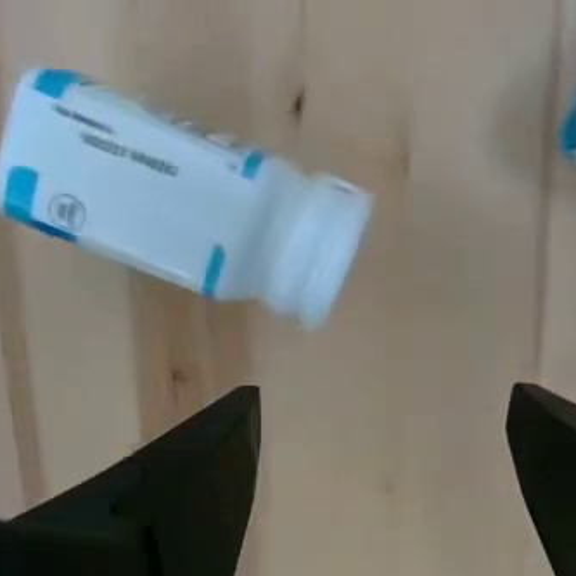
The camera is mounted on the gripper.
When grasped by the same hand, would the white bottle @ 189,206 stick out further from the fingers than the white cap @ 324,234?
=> yes
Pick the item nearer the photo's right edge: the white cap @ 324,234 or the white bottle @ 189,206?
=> the white cap
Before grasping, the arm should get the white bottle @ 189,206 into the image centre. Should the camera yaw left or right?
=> left
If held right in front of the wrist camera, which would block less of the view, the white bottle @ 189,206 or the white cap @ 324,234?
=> the white cap
